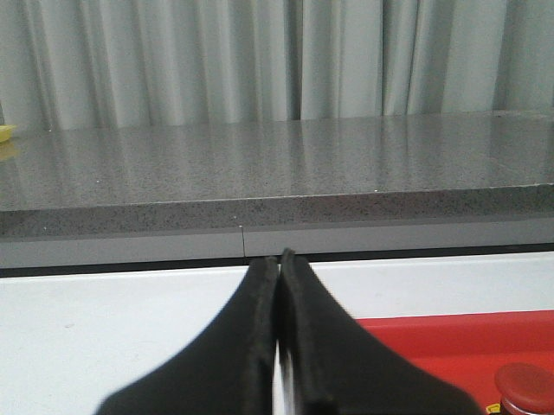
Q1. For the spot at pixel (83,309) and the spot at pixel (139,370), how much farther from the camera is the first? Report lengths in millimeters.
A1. 101

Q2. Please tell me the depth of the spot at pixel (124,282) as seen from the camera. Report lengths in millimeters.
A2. 553

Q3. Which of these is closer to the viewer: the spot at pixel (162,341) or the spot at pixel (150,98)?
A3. spot at pixel (162,341)

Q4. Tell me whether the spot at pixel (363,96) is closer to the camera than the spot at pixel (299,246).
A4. Nope

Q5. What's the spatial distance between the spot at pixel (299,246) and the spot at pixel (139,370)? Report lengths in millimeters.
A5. 255

